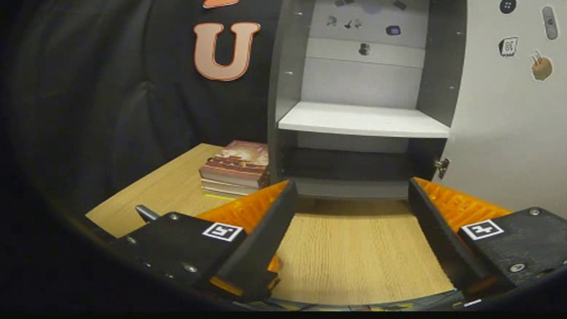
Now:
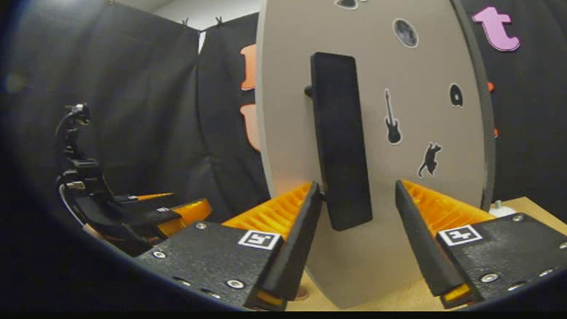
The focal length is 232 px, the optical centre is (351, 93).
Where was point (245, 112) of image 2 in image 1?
[199, 31]
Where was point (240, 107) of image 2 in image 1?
[194, 25]
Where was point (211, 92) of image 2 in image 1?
[164, 9]
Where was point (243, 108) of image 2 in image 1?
[198, 27]
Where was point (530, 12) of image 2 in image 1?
hidden
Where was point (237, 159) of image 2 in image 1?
[175, 86]
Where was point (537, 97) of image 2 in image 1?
hidden
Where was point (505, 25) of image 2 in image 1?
hidden
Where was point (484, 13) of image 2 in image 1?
out of view
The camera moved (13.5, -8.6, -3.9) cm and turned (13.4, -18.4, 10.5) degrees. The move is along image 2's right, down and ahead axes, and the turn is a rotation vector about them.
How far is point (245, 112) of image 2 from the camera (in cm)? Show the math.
Match in image 1: (199, 31)
Lens distortion: too large to triangulate
Depth ≈ 108.7 cm
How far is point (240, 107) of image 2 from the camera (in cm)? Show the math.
Match in image 1: (194, 25)
Lens distortion: too large to triangulate
Depth ≈ 108.9 cm
